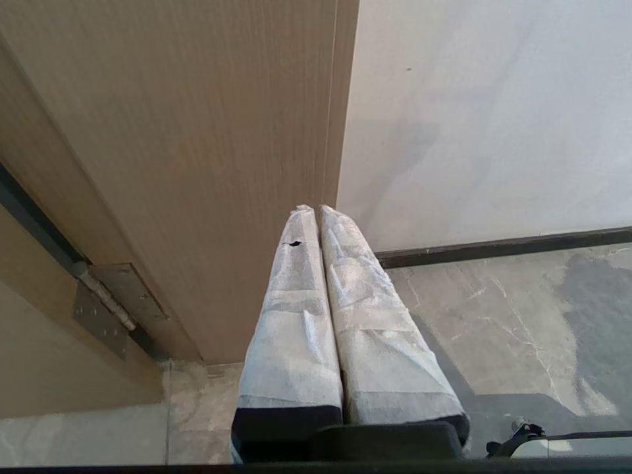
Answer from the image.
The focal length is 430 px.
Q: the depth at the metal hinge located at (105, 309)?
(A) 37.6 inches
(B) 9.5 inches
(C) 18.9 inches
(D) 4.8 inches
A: C
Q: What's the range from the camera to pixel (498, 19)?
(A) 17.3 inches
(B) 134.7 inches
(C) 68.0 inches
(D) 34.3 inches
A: A
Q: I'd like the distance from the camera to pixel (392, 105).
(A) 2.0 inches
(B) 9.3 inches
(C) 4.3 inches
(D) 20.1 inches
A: D
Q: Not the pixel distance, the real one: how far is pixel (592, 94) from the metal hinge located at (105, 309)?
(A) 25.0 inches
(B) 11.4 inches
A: A
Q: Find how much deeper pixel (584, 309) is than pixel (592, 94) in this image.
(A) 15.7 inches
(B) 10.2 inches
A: B
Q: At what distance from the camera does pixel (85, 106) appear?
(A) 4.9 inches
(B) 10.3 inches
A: B
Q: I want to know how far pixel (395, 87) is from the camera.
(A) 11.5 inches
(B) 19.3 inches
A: B
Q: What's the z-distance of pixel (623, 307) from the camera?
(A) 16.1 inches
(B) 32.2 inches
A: B
